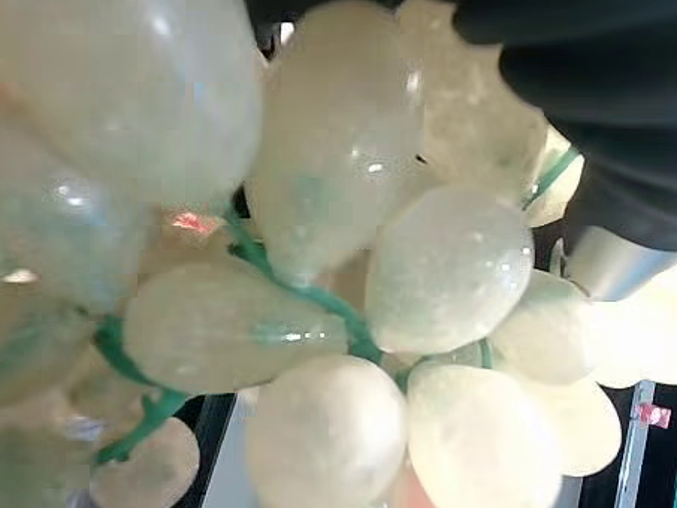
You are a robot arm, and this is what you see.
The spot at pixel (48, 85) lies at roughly 2.5 inches from the camera.
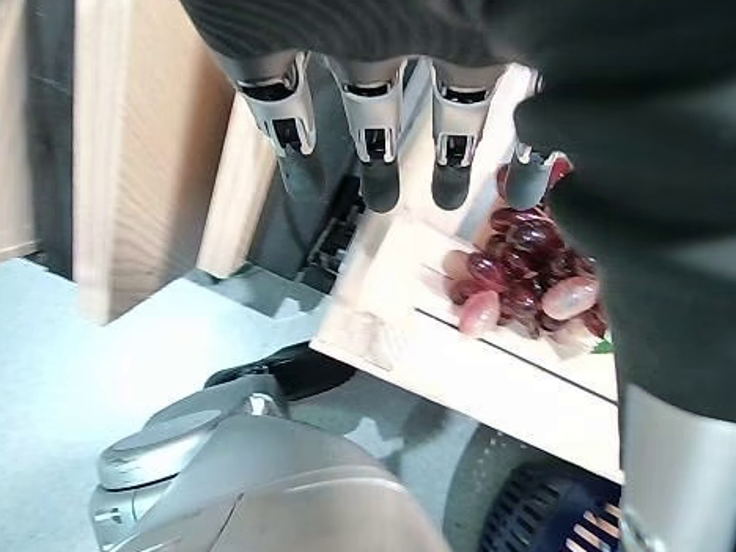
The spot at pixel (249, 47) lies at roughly 3.5 inches from the camera.
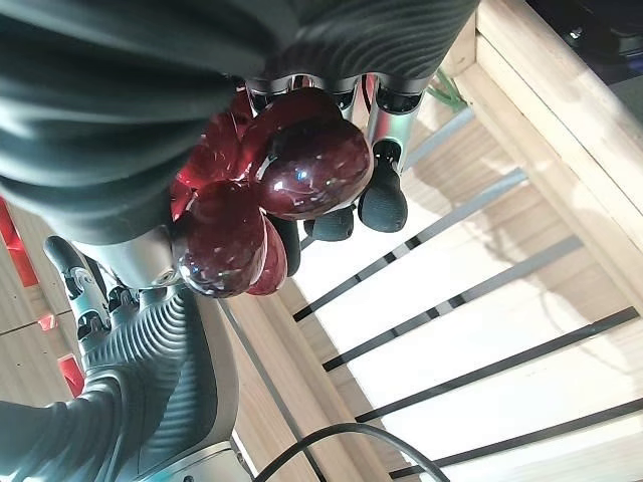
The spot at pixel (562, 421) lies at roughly 11.6 inches from the camera.
